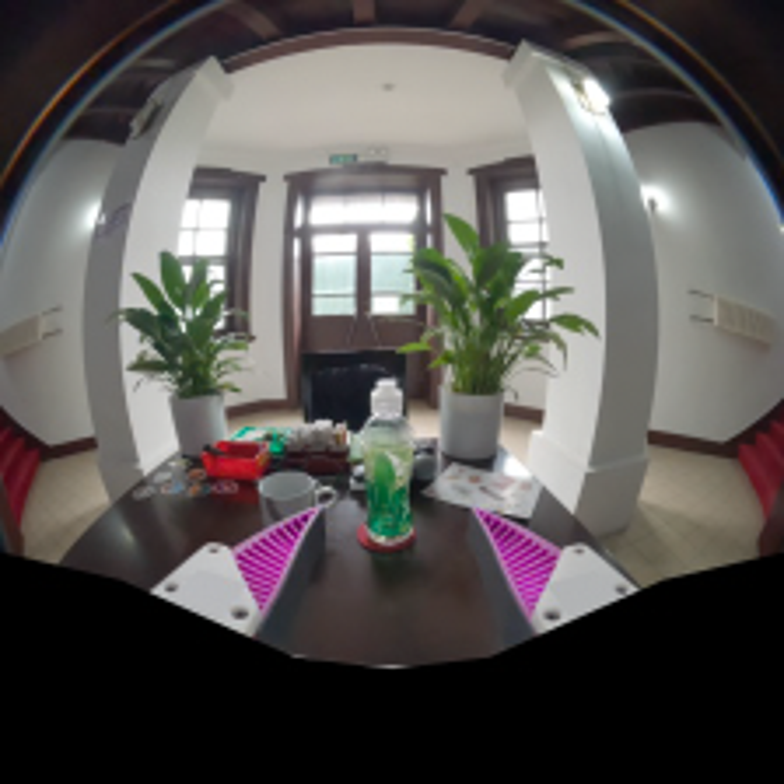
How far apart, point to point, are the white cup @ column 278, row 505 and the green plant @ column 187, row 358 (inches)? Format: JSON
=> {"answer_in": 18.1}
Teleop here, how wide is the bottle so I can set the jaws (inches)? Format: JSON
=> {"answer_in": 2.3}
From where this photo was taken, how far away is the red coaster (inches)? Format: JSON
=> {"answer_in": 16.7}
i need the depth for the white cup
(Unit: inches) Format: JSON
=> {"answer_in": 14.3}
